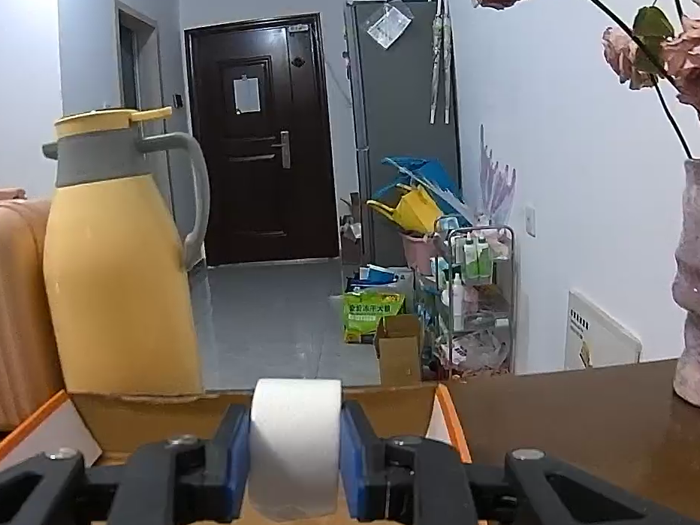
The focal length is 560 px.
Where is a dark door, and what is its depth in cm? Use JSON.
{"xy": [261, 140], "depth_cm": 452.8}
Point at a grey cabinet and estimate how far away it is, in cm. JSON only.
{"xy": [402, 103], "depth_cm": 284.6}
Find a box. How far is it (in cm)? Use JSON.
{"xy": [442, 404], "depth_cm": 39.8}
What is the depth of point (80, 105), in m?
2.736
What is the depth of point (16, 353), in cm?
48.7
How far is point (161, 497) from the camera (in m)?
0.076
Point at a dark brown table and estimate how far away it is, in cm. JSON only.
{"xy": [629, 463], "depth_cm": 38.4}
